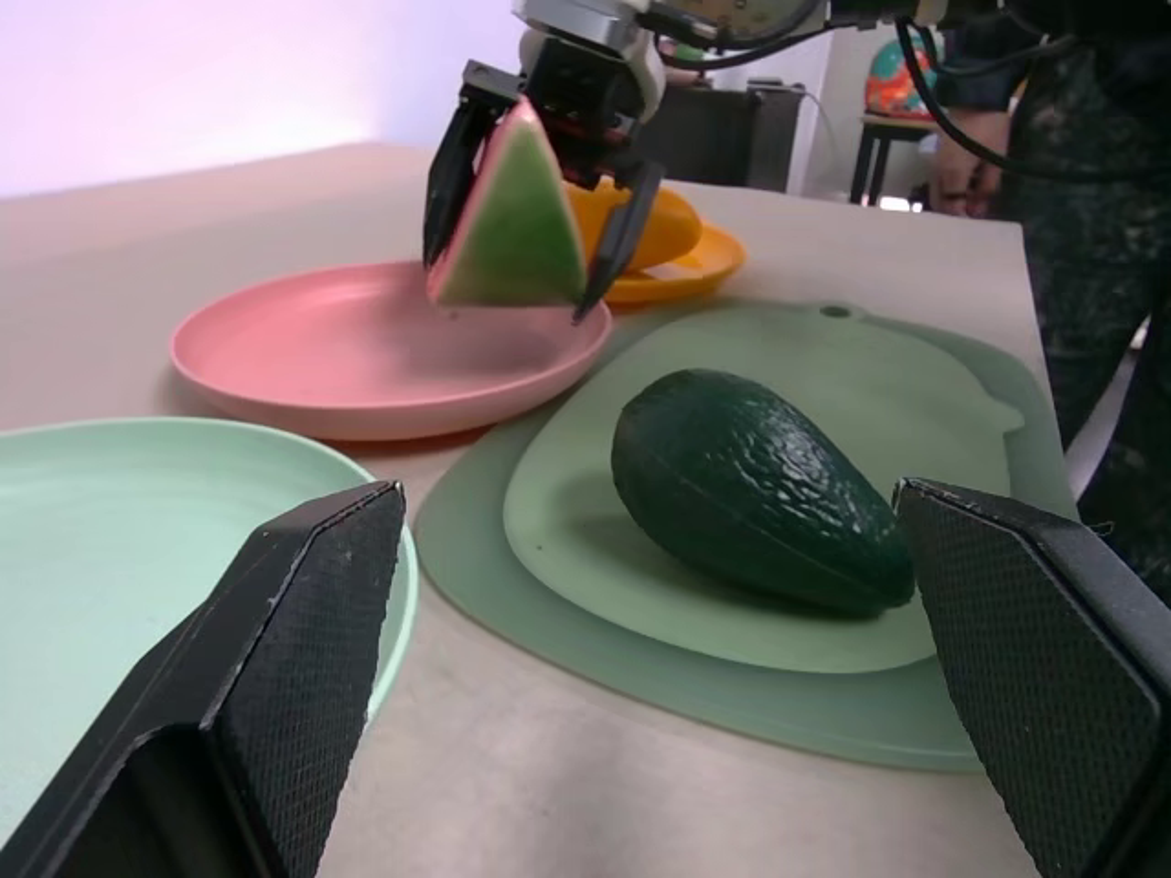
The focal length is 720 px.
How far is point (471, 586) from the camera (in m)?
0.21
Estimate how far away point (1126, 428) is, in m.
0.87
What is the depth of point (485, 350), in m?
0.35
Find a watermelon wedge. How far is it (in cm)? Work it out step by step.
Position in the image: (515, 255)
Edge pixels: (469, 196), (582, 247)
Size in the image = √((582 − 469)² + (247 − 196)²) = 124 px
Real size ≈ 5.0 cm
Distance = focal length × real size ÷ size in the image = 720 × 5.0 ÷ 124 = 29.0 cm
